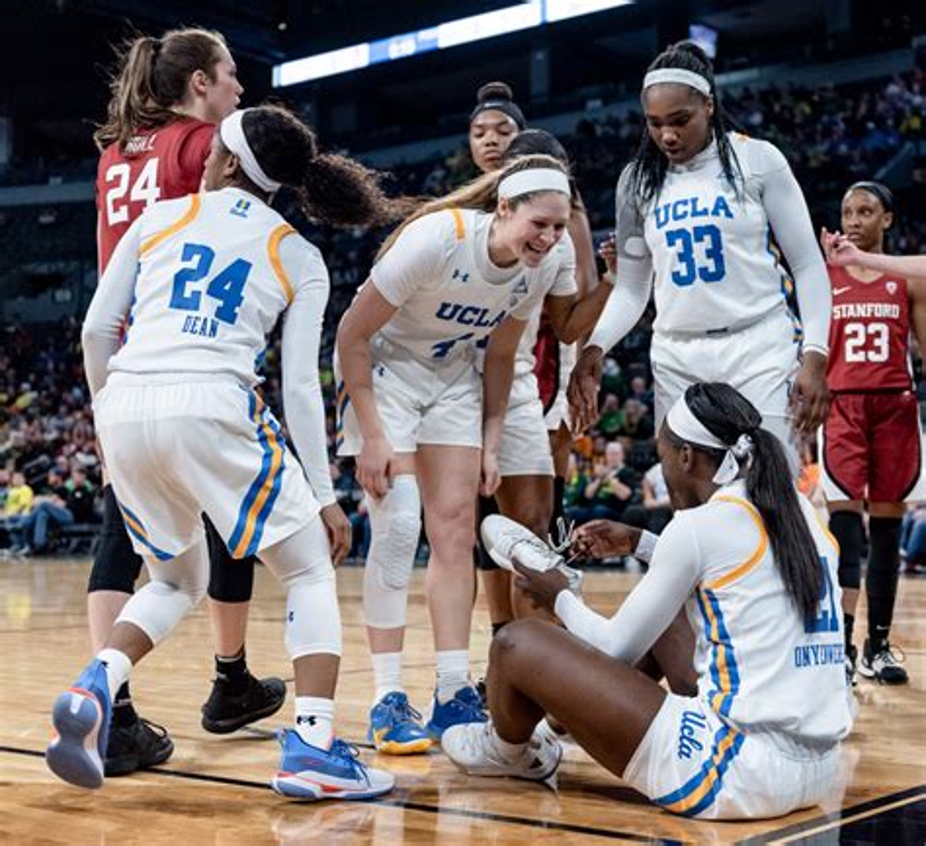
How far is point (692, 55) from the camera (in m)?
3.581
